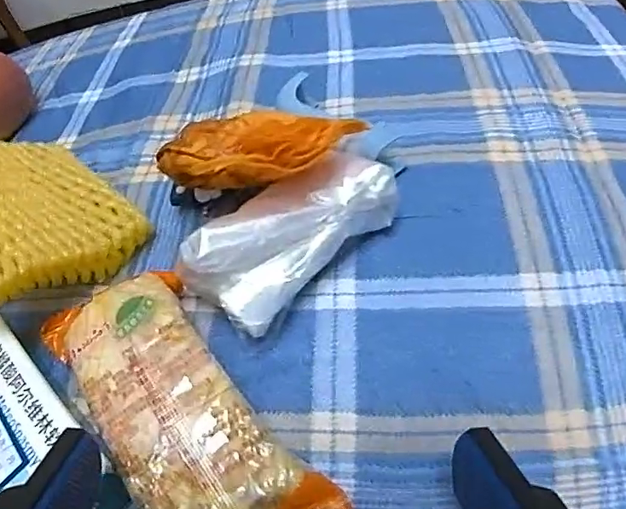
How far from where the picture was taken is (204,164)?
0.559 feet

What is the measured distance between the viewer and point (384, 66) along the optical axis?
0.825 feet

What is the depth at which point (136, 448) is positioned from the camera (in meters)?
0.125

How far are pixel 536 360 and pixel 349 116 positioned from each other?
5.34 inches

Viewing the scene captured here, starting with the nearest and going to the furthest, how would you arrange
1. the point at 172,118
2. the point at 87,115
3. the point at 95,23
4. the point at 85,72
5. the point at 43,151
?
the point at 43,151 → the point at 172,118 → the point at 87,115 → the point at 85,72 → the point at 95,23

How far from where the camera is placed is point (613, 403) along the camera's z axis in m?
0.130

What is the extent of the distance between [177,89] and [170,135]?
0.043 m

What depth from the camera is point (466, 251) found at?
0.173 m

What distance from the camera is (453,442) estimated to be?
13.3 centimetres

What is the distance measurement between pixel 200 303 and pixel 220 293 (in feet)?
0.079

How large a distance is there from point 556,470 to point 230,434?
0.290 feet

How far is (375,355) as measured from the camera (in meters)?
0.154

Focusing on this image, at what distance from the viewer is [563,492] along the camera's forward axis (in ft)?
0.387

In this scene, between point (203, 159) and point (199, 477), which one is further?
point (203, 159)

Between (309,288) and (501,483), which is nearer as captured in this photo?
(501,483)

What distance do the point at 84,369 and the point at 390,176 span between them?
0.113 metres

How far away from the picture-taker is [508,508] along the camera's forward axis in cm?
8.2

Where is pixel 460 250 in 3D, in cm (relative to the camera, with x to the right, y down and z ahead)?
(5.0, -0.2, 17.4)

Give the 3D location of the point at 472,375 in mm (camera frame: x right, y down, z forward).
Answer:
(47, 34, 145)

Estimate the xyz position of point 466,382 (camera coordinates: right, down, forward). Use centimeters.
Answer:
(4.5, 3.6, 14.4)

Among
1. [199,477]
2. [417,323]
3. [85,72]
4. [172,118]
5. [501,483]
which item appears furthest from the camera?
[85,72]

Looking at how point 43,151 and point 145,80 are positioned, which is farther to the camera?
point 145,80

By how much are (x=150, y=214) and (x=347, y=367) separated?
0.356 feet
